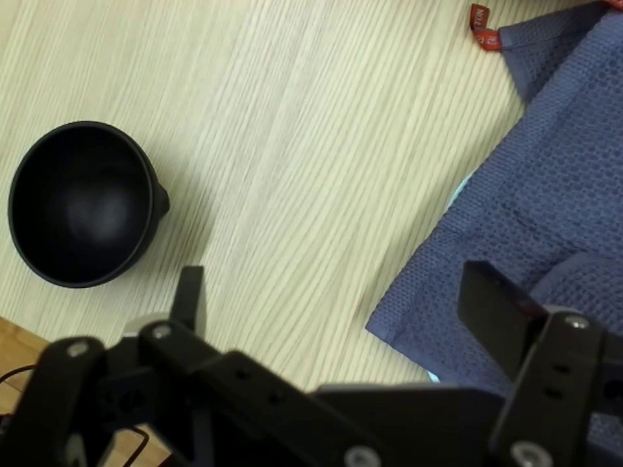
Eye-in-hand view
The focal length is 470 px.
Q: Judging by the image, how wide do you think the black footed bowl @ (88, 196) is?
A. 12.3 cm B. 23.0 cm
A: A.
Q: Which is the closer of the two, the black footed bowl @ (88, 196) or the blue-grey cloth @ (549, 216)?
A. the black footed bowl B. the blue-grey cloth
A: B.
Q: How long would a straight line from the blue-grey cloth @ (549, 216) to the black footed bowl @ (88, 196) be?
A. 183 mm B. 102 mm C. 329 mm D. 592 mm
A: C.
